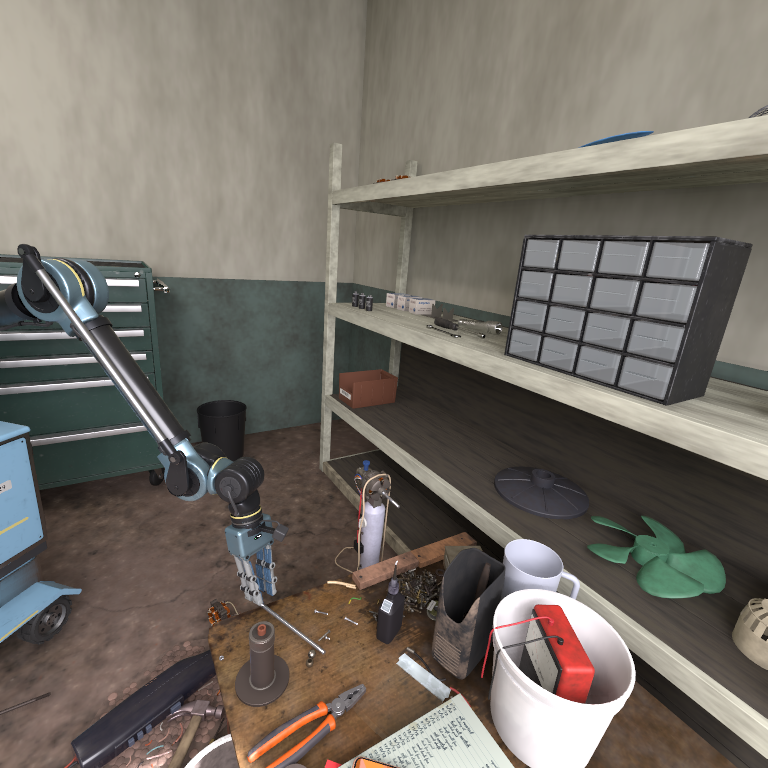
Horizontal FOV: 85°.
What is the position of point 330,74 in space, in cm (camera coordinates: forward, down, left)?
(214.9, -159.9, 27.6)

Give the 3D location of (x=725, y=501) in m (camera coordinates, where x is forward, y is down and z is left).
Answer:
(1.034, 0.292, -0.849)

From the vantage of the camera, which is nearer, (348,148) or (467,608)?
(467,608)

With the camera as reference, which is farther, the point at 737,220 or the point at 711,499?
the point at 711,499

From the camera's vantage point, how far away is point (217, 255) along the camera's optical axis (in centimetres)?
211.8

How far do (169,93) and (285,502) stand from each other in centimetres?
187.2

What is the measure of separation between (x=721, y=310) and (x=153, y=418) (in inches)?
43.94

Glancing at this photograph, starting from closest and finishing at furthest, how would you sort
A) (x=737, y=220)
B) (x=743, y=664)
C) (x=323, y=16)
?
(x=743, y=664) < (x=737, y=220) < (x=323, y=16)

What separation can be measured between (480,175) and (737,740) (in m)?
1.49

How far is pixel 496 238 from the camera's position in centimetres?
158.3

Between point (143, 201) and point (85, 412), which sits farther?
point (143, 201)

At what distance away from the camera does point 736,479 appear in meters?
1.01

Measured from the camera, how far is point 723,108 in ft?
3.20

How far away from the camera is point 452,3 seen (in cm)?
165.3

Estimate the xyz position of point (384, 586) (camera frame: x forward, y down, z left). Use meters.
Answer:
(1.000, 0.487, -0.001)

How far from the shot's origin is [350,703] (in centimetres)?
72.3

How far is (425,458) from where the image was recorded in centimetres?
145.3

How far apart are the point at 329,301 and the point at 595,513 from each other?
4.320 ft

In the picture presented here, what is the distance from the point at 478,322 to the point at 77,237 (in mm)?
1748

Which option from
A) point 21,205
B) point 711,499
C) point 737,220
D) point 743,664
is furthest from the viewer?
point 21,205

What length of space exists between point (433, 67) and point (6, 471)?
2081 millimetres

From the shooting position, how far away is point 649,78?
3.602ft

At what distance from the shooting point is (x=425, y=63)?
5.968ft
